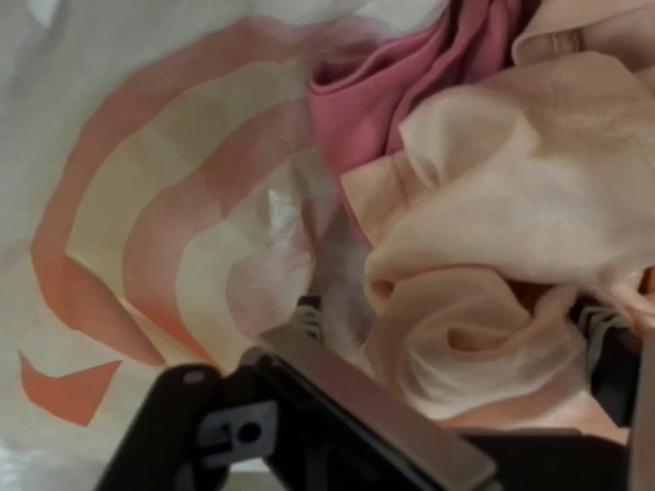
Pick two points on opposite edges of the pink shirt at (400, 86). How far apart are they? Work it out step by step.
Physical span ~ 7.2 cm
Opposite edges: (314, 129), (525, 25)
Span in pixels = sqrt((525 - 314)**2 + (129 - 25)**2) = 235 px
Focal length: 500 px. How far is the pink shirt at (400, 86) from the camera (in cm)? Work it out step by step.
Depth = focal length * physical span / span in pixels = 500 * 7.2 / 235 = 15.3 cm
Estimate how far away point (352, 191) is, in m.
0.182
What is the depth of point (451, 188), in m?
0.139
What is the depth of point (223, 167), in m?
0.176
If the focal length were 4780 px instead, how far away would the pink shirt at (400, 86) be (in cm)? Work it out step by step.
Depth = focal length * physical span / span in pixels = 4780 * 7.2 / 235 = 146.5 cm
